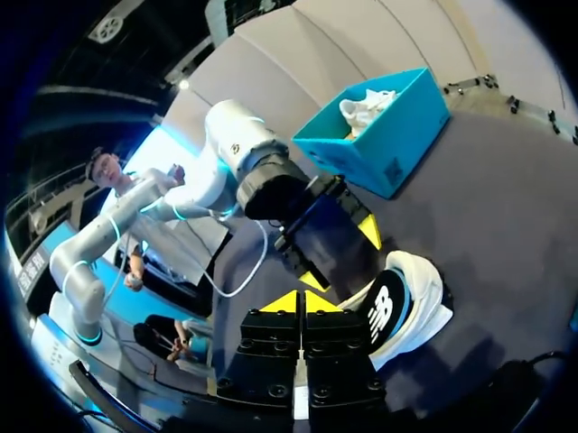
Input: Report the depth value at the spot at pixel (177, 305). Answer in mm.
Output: 2191 mm.
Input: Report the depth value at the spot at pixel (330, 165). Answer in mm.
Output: 487 mm.
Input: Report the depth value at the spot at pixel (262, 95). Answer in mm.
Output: 1384 mm.
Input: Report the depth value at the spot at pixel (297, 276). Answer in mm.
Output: 251 mm.
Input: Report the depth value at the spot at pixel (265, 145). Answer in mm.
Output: 256 mm.
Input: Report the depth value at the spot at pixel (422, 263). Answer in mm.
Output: 140 mm.
